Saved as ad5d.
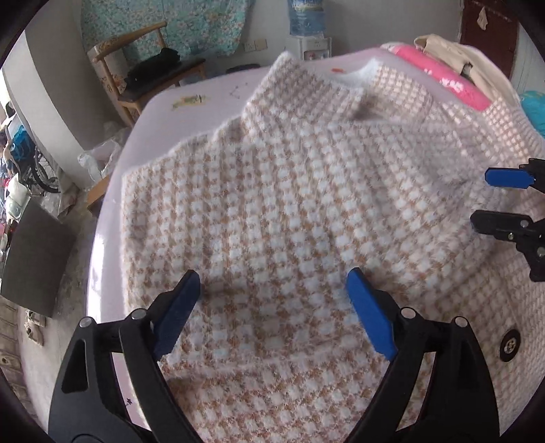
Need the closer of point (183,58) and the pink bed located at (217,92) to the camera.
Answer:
The pink bed located at (217,92)
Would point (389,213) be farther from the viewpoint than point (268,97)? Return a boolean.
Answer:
False
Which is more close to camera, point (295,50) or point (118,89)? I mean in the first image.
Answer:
Point (118,89)
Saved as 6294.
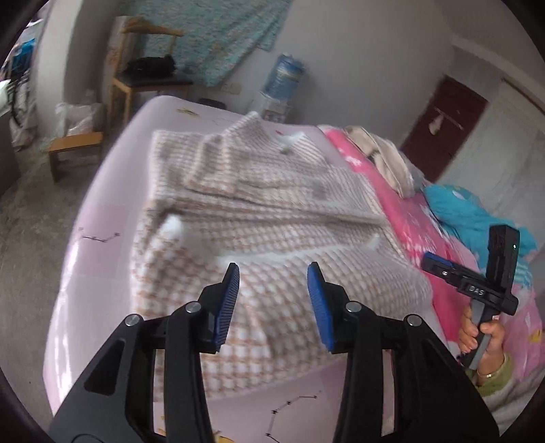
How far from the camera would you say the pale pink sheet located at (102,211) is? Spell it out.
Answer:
Nineteen centimetres
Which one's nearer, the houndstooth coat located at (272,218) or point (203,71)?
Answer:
The houndstooth coat located at (272,218)
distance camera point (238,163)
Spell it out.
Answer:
Thirty-two centimetres
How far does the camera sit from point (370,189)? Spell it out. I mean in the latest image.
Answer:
Forty-six centimetres
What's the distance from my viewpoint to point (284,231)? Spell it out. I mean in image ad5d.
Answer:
Thirteen centimetres
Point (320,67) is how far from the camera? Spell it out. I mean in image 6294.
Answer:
One hundred fifty-five centimetres
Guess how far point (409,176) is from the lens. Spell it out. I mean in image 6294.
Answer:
Sixty-three centimetres
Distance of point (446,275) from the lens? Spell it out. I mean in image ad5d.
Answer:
Ten centimetres
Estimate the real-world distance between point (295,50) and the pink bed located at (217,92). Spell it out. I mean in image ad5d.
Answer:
One hundred twenty-nine centimetres
